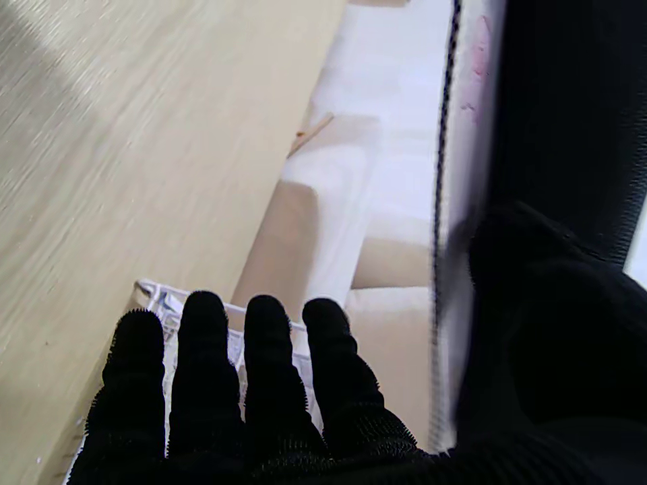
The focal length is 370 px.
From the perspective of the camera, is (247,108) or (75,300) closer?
(75,300)

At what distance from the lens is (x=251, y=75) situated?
0.40 m

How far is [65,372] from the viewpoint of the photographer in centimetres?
23.2

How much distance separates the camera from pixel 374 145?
2.220ft

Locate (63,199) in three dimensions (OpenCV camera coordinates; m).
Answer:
(-0.145, -0.024, 0.198)

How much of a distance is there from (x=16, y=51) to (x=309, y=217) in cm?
46.2

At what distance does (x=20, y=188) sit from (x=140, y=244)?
0.11 meters

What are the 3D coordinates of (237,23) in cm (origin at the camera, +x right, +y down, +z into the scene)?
(-8.1, -20.5, 34.2)

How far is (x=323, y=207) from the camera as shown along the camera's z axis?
61.0 cm

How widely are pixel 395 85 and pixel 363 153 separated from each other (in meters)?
0.18

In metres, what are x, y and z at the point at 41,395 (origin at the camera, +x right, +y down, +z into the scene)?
(-0.173, 0.094, 0.216)

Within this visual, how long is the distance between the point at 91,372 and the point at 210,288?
0.20 m

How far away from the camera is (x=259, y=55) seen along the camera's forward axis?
40.7 centimetres

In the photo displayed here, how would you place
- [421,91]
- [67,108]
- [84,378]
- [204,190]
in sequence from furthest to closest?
[421,91], [204,190], [84,378], [67,108]

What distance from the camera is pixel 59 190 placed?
194 mm

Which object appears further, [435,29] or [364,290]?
[435,29]

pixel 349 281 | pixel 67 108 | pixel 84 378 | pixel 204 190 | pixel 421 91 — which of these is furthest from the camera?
pixel 421 91

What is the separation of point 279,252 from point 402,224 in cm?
20.1

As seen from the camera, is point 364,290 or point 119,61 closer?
point 119,61

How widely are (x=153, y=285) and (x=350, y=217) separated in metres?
0.37

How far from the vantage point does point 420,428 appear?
469 mm

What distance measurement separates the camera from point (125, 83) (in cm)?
22.2

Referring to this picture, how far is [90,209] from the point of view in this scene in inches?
8.67
